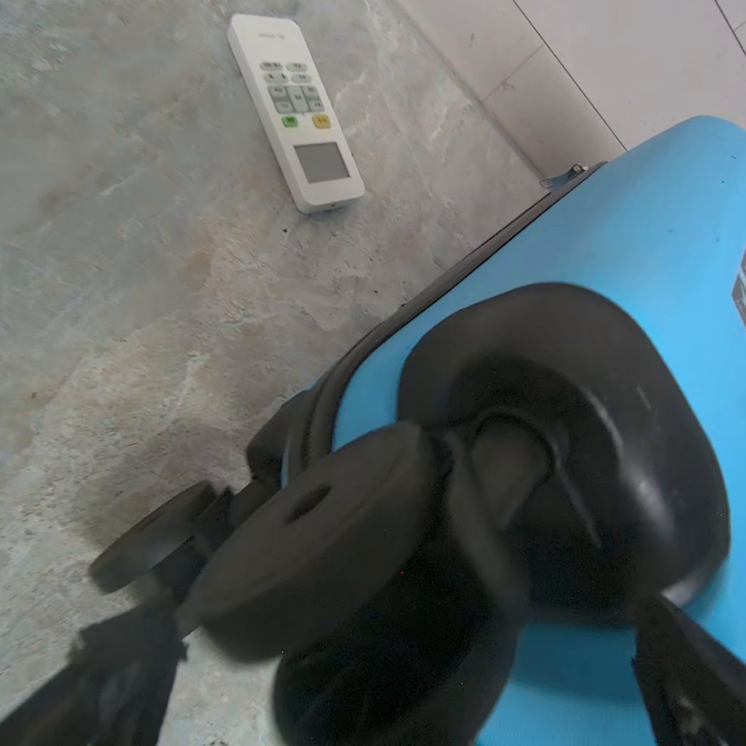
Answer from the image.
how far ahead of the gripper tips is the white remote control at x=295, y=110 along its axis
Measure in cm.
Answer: 30.4
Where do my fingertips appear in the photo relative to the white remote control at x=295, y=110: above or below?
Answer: below
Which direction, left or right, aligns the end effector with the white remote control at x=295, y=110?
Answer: left
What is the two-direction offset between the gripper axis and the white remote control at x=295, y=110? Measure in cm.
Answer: 7.5 to the left; 6.9 up
